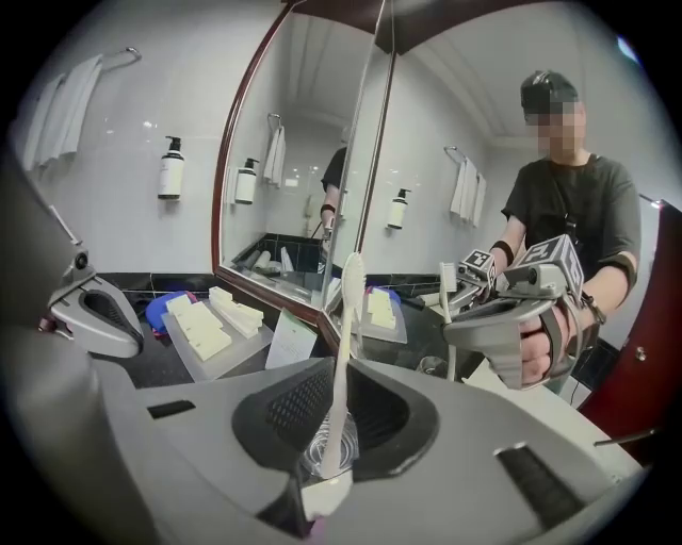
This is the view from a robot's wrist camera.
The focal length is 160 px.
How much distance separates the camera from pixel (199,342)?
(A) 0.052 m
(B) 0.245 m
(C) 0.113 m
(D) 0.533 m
B

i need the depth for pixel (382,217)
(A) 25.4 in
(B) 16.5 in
A

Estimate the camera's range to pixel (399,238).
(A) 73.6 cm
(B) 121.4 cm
A

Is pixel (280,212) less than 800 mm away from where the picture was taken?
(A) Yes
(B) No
B

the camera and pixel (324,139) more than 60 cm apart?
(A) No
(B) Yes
B

